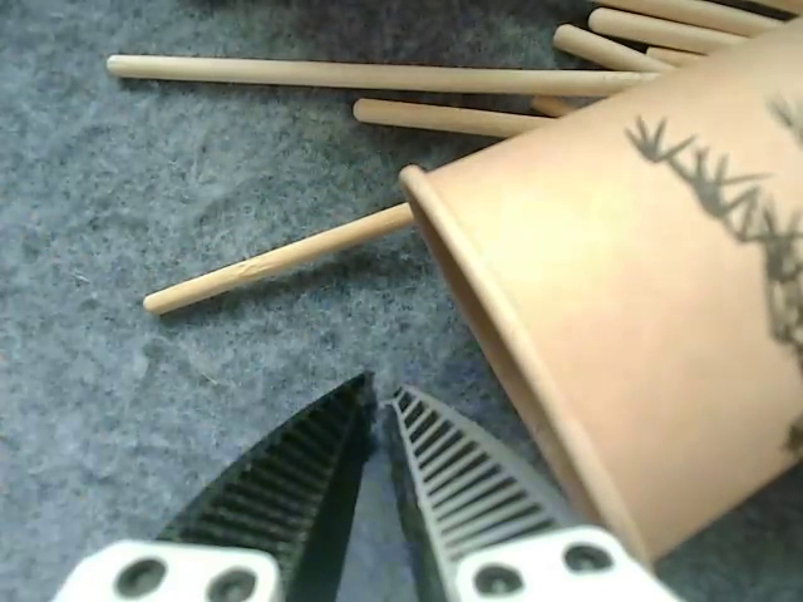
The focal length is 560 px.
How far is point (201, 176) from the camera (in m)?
0.147
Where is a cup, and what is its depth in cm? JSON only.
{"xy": [627, 315], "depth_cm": 6.4}
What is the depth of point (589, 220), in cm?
6.8
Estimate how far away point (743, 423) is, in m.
0.065
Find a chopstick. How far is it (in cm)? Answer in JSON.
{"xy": [277, 257], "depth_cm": 13.6}
